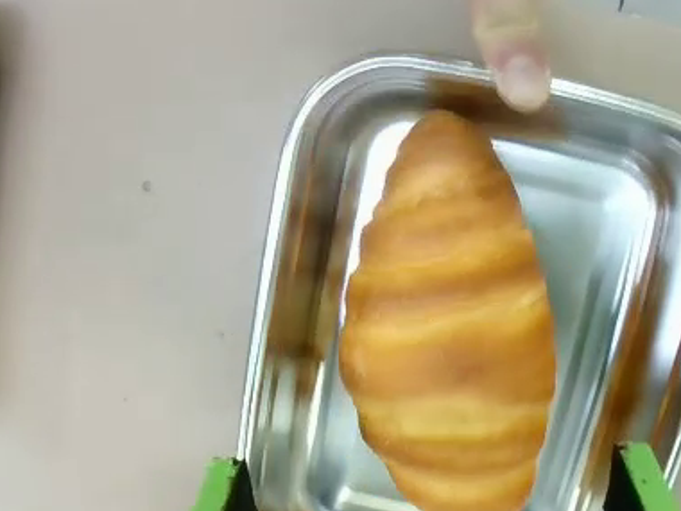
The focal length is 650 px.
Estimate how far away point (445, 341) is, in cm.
17.6
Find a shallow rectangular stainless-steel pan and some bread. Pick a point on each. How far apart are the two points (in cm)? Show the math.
Shallow rectangular stainless-steel pan: pixel (629, 187), depth ≈ 21.0 cm
Bread: pixel (450, 325), depth ≈ 17.5 cm
Offset across the image ≈ 7.9 cm
Depth offset = 21.0 - 17.5 = 3.5 cm
Total distance = √(offset across the image² + depth offset²) = √(7.9² + 3.5²) = 8.6 cm
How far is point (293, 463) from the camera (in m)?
0.229
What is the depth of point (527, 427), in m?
0.187
